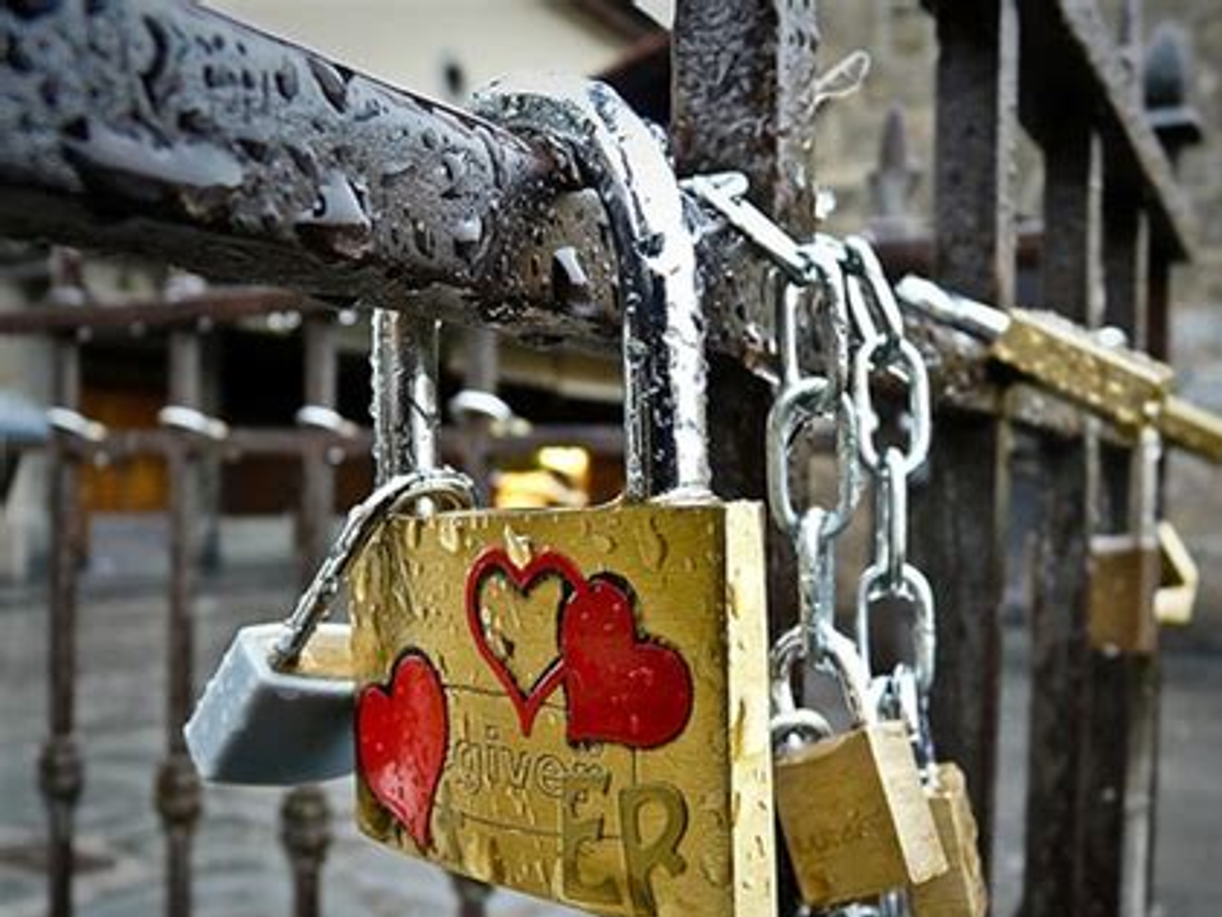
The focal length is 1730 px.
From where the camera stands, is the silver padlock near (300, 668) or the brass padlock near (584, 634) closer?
The brass padlock, by the look of it.
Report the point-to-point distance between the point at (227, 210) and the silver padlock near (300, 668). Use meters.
Roughly 0.082 m in a straight line.
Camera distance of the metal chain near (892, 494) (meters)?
Its depth is about 0.221 m.
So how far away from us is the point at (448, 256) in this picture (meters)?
About 0.182 m from the camera.
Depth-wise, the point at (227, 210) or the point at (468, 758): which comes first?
The point at (227, 210) is closer.
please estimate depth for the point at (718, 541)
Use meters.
Roughly 0.180 m from the viewpoint.
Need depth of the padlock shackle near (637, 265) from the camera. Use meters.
The camera is 0.189 m from the padlock shackle near (637, 265).
